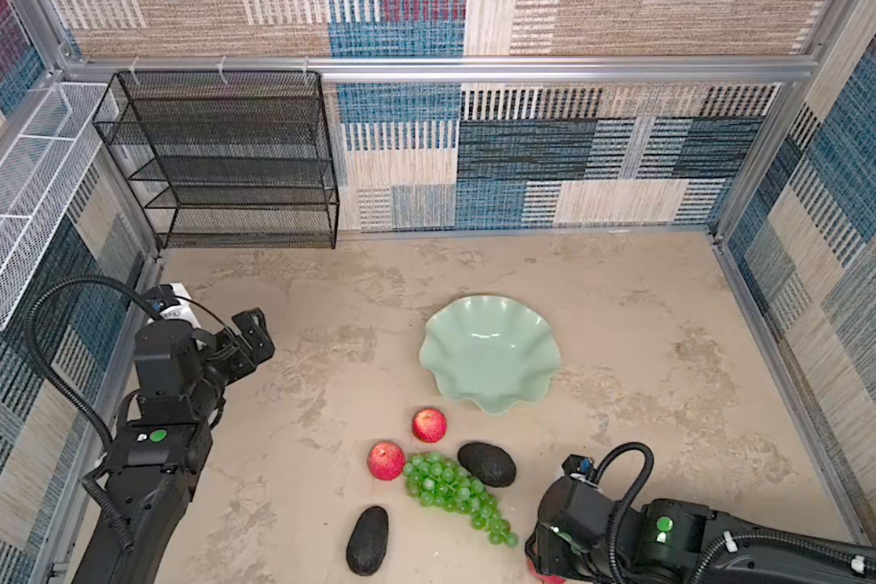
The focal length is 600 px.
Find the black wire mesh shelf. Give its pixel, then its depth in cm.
(204, 158), 112.5 cm
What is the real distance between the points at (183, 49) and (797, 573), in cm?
102.9
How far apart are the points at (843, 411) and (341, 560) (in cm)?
80.2
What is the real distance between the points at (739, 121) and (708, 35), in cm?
20.5
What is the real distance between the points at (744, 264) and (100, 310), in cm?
124.8
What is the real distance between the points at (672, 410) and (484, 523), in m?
0.38
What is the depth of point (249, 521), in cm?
87.3
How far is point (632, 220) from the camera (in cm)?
126.4
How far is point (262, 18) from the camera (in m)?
0.91
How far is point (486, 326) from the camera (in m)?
1.05
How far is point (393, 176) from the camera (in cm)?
117.2
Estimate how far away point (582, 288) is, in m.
1.15
